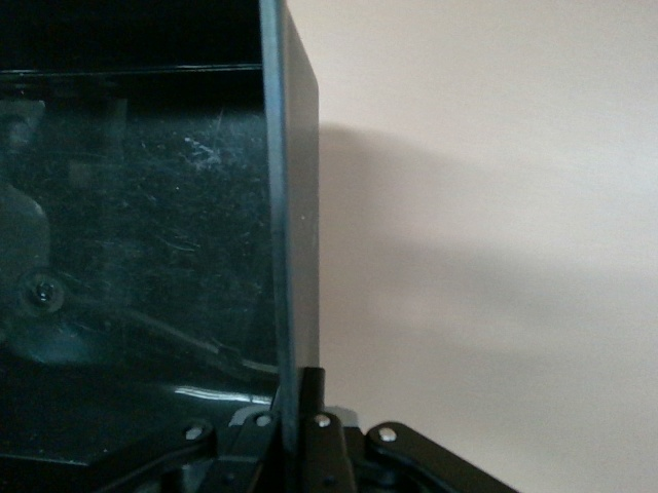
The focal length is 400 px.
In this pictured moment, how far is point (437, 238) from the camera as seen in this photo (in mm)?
258

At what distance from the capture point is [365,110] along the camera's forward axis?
24.7cm

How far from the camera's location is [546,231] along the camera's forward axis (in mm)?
254

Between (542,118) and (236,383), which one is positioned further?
(542,118)

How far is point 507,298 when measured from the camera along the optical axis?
26.3 cm

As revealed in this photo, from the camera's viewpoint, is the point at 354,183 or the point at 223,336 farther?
the point at 354,183

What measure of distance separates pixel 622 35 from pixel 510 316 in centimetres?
18.2

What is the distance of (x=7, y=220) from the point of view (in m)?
0.216

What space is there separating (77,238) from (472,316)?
24.3 cm

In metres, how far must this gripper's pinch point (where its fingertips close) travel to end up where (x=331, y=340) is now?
0.110

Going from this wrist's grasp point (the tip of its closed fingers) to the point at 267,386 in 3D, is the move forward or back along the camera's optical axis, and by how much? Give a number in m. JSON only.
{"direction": "forward", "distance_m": 0.055}

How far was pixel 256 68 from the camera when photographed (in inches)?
7.33

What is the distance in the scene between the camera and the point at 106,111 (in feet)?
0.651

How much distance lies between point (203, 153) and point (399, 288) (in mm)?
148

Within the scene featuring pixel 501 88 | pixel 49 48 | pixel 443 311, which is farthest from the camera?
pixel 443 311

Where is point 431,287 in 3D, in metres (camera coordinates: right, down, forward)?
(0.066, 0.026, 0.264)

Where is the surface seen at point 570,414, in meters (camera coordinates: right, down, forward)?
(0.166, 0.116, 0.274)

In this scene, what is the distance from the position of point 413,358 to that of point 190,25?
0.758 ft

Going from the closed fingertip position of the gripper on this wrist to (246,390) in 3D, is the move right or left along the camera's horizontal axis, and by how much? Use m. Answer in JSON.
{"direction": "left", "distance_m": 0.037}

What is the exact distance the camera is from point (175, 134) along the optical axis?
7.74 inches

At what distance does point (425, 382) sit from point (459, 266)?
85mm

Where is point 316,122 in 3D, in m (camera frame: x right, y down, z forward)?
(-0.007, -0.053, 0.167)

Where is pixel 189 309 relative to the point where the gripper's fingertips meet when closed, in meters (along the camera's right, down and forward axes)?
(-0.066, -0.026, 0.052)

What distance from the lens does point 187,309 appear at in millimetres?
215

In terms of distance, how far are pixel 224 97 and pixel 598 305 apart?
263 millimetres

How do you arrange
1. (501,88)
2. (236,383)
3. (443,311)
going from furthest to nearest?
(443,311)
(501,88)
(236,383)

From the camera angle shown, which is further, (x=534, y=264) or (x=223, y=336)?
(x=534, y=264)
